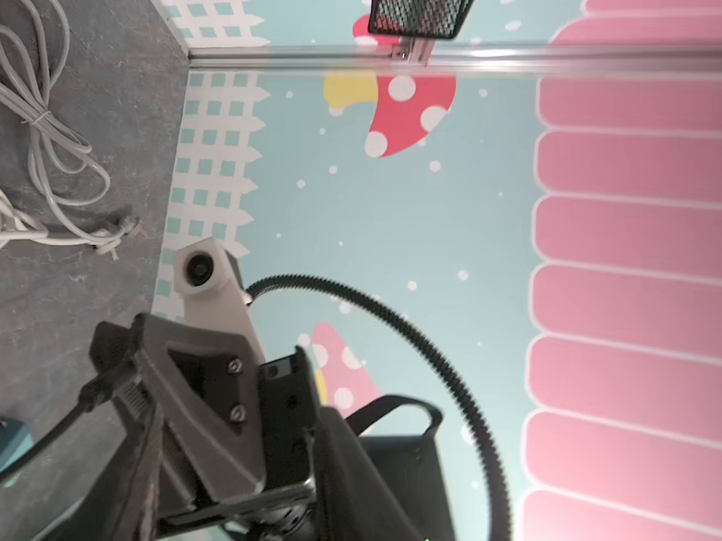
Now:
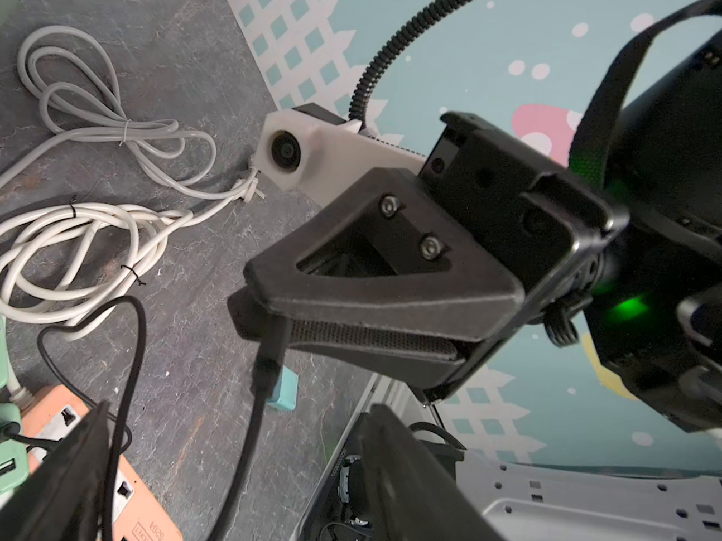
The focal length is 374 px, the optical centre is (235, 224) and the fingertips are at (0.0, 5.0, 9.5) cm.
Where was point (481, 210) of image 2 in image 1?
[277, 418]
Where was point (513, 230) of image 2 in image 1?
[284, 443]
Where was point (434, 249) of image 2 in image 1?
[239, 416]
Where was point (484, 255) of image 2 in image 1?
[260, 446]
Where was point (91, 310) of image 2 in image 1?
out of view
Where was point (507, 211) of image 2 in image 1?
[289, 430]
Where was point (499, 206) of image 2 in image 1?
[287, 424]
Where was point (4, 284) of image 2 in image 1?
out of view
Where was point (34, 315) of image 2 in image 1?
out of view
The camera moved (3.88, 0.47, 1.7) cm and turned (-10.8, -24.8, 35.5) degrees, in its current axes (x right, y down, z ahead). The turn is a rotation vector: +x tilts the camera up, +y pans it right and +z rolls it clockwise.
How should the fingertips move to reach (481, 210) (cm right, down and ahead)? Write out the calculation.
In image 1: (277, 418)
Lens distortion: small, but non-square pixels can throw off triangulation
Depth ≈ 12.9 cm
Right of the camera = (x - centre x) × depth / focal length = (481 - 235) × 12.9 / 374 = 8.5 cm
Down from the camera = (y - centre y) × depth / focal length = (210 - 224) × 12.9 / 374 = -0.5 cm
Offset = (right, down, depth) - fingertips = (8.5, -0.5, 12.9) - (0.0, 5.0, 9.5) = (8.5, -5.5, 3.4) cm
Would closing now pinch that exact spot? no
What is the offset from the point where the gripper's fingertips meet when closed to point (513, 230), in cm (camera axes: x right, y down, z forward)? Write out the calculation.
In image 1: (284, 443)
Lens distortion: small, but non-square pixels can throw off triangulation
Depth ≈ 11.9 cm
Right of the camera = (x - centre x) × depth / focal length = (513 - 235) × 11.9 / 374 = 8.8 cm
Down from the camera = (y - centre y) × depth / focal length = (230 - 224) × 11.9 / 374 = 0.2 cm
Offset = (right, down, depth) - fingertips = (8.8, 0.2, 11.9) - (0.0, 5.0, 9.5) = (8.8, -4.8, 2.4) cm
Would closing now pinch that exact spot? no
